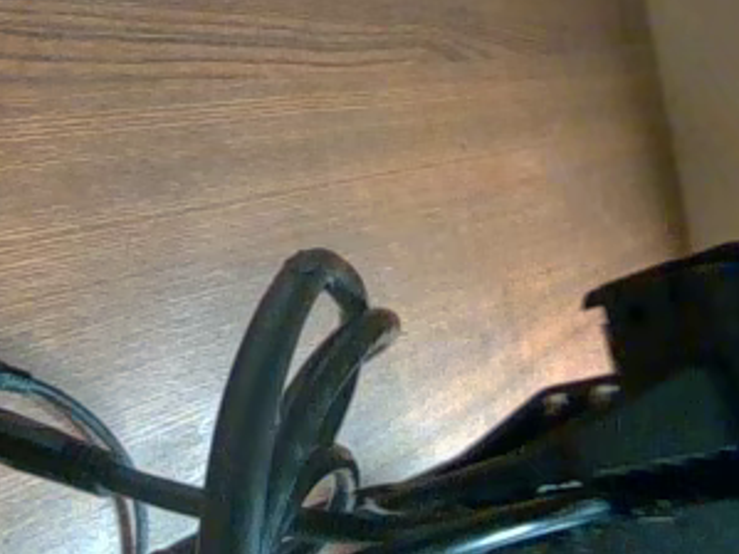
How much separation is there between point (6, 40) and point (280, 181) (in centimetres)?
17.4

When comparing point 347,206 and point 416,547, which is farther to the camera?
point 347,206

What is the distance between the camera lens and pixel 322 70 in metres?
0.504

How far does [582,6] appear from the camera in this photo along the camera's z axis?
0.815 m

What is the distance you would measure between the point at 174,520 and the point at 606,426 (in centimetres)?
24.7

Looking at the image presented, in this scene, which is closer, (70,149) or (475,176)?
(70,149)

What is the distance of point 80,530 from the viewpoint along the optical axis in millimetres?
338

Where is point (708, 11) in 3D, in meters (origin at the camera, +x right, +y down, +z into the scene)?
(0.351, -0.280, 0.929)

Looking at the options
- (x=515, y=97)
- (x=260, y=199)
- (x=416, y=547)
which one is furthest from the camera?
(x=515, y=97)

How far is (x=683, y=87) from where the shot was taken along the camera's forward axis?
95.6cm

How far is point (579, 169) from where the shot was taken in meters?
0.772

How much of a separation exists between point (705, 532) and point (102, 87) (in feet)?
1.021

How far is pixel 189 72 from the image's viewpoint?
41.8 centimetres

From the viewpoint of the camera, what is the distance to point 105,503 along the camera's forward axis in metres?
0.349

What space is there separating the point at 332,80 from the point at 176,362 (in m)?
0.215

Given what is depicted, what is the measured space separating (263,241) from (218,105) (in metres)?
0.078

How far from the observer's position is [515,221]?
67.0cm

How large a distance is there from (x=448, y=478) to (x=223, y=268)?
9.78 inches

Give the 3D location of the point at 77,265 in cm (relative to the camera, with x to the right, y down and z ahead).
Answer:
(-13.3, -0.5, 35.3)

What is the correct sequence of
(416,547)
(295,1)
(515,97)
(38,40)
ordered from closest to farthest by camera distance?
(416,547) → (38,40) → (295,1) → (515,97)

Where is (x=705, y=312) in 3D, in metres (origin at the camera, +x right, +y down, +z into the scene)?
(0.078, 0.009, 0.204)

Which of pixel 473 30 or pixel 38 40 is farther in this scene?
pixel 473 30

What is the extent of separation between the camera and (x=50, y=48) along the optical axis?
354 millimetres
